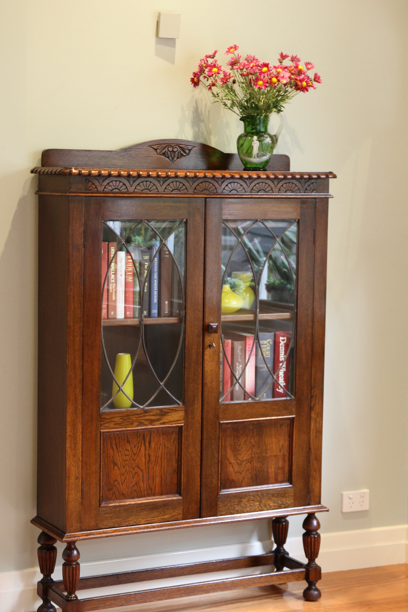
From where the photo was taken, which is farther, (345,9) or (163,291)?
(345,9)

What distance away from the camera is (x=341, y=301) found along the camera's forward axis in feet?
10.5

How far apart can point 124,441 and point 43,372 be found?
37 cm

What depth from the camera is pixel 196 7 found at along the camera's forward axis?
9.32ft

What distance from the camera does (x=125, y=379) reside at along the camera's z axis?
8.28 ft

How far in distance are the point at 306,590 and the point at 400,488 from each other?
27.9 inches

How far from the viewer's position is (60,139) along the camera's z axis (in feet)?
8.80

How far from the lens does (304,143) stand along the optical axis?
10.1ft

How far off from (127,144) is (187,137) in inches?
9.0

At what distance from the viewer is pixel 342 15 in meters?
3.09

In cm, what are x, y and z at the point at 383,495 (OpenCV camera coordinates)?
(75, 79, 334)

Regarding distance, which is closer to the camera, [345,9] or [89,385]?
[89,385]

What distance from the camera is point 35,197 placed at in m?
2.66

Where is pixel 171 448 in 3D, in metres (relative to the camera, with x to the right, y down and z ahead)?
(-0.11, 0.47, 2.60)

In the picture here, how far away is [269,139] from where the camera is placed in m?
2.76

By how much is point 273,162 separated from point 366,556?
5.41 ft

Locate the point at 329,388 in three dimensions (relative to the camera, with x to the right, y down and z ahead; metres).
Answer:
(0.50, 0.33, 3.20)

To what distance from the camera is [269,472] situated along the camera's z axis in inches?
108

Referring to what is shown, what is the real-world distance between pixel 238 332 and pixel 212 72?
0.89m

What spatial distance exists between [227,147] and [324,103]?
0.46 meters
